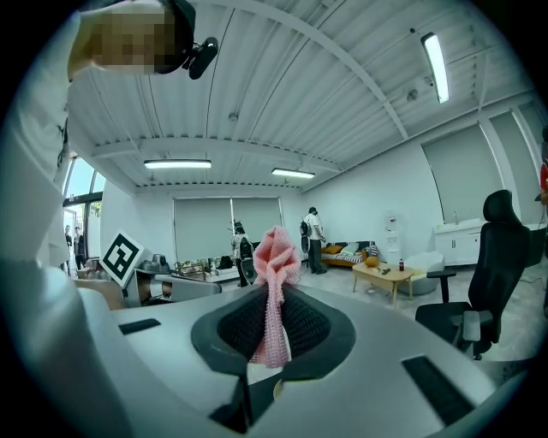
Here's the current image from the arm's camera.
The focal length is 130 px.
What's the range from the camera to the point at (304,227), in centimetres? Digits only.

337.4

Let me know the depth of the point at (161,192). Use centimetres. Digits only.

284.7

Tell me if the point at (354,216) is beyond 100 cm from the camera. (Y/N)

Y

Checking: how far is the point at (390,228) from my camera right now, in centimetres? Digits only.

226.0

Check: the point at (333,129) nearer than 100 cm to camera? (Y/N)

N

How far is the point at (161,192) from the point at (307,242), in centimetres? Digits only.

428.6

